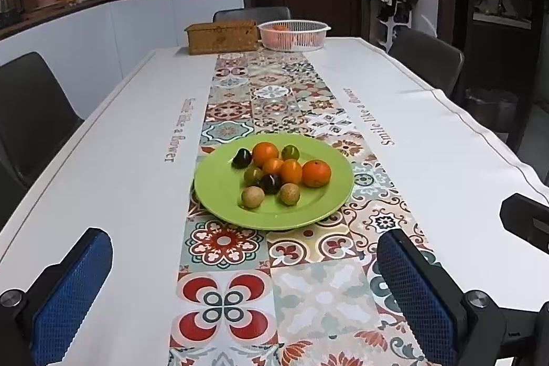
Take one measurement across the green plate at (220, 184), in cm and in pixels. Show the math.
True size ≈ 21.7 cm
Edges: (194, 182), (353, 182)
Apparent size = 353 - 194 = 159 px
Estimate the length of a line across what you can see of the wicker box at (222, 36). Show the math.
True size ≈ 24.7 cm
Edges: (188, 39), (256, 34)
Apparent size = √((256 - 188)² + (39 - 34)²) = 68 px
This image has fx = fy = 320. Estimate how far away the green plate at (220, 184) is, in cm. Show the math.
Distance = focal length · true size / apparent size = 320 · 21.7 / 159 = 43.7 cm
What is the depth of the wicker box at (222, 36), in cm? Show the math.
Distance = focal length · true size / apparent size = 320 · 24.7 / 68 = 116.2 cm
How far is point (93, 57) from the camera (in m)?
1.68
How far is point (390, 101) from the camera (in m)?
0.68
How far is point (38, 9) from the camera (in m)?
1.45
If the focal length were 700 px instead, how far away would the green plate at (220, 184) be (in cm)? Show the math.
Distance = focal length · true size / apparent size = 700 · 21.7 / 159 = 95.5 cm
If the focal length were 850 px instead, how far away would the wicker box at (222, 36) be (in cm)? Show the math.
Distance = focal length · true size / apparent size = 850 · 24.7 / 68 = 308.8 cm
